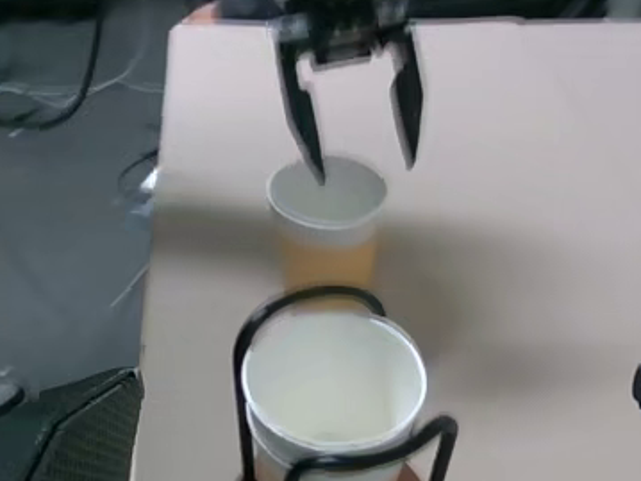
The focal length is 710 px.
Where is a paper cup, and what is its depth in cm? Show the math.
Pixel: (338, 235)
Edges: (278, 224), (376, 221)
Span in pixels = √((376 - 278)² + (224 - 221)²) = 98 px
Physical span ≈ 5.4 cm
Distance = focal length · physical span / span in pixels = 710 · 5.4 / 98 = 39.1 cm
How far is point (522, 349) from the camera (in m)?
0.431
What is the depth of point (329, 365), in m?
0.307
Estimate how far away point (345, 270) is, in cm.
40.5
